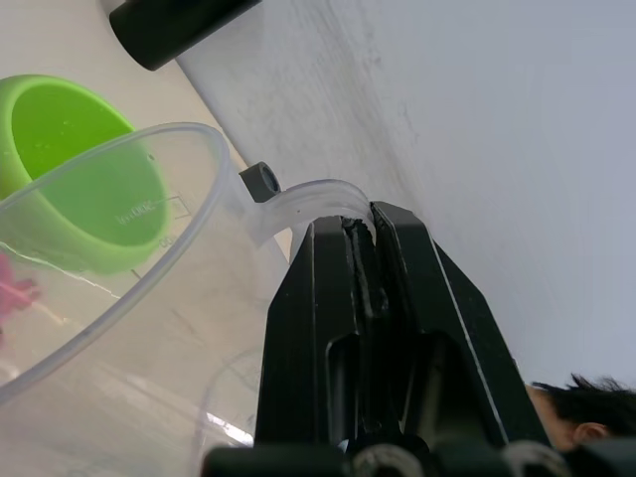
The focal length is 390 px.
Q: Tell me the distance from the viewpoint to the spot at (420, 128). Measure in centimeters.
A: 62.0
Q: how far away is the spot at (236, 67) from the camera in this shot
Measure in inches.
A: 23.0
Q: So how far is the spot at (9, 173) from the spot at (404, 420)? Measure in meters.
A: 0.196
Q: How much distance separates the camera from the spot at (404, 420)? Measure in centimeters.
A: 6.7
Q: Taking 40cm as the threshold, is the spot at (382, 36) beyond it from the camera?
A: Yes
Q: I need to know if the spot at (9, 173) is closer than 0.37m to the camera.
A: Yes
